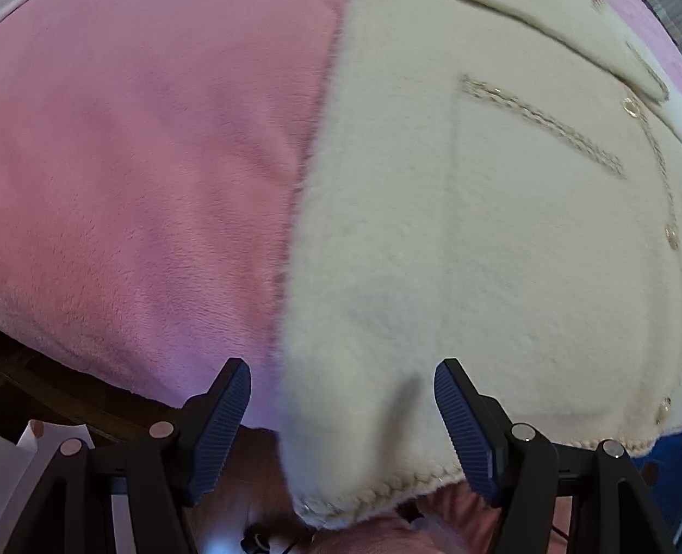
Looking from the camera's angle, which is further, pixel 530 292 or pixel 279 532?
pixel 279 532

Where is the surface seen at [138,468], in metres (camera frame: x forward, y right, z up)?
(0.057, -0.046, -0.044)

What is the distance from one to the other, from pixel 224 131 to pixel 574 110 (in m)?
0.214

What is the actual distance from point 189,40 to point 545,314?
21.9 cm

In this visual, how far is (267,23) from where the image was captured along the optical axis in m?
0.133

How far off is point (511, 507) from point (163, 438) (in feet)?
0.267

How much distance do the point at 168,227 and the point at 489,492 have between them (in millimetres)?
134

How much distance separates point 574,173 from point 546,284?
2.95 inches

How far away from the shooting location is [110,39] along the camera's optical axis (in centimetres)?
11.9

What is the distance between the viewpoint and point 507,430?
0.075 meters

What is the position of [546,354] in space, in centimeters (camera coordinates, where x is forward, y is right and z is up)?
(13.2, 9.6, -3.6)

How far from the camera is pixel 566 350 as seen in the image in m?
0.133

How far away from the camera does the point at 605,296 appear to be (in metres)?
0.139

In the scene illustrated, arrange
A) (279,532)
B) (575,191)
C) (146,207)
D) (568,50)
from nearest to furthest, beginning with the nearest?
(146,207), (575,191), (568,50), (279,532)

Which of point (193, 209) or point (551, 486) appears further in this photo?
point (193, 209)

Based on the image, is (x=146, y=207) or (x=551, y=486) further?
(x=146, y=207)

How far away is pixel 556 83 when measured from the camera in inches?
6.52

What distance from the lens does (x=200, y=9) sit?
130mm

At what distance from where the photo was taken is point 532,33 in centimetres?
17.3

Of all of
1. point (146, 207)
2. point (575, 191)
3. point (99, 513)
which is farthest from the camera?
point (575, 191)

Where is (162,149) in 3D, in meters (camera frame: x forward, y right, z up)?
(0.119, -0.075, 0.054)

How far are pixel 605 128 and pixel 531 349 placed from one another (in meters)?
0.176

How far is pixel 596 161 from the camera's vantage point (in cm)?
15.7
